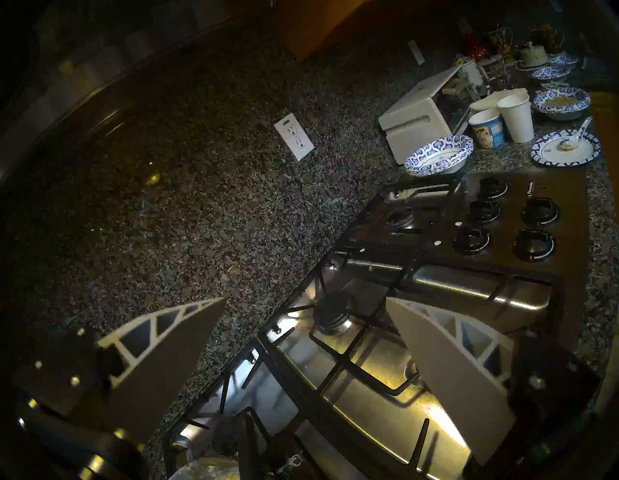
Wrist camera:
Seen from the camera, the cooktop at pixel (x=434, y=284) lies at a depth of 37.9 cm.
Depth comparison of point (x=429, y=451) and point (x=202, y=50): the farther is point (x=202, y=50).
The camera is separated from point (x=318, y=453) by 26.5 cm.
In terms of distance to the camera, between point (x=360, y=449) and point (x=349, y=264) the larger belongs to point (x=349, y=264).
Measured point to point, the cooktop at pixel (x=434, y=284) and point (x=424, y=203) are 25.0 cm apart.
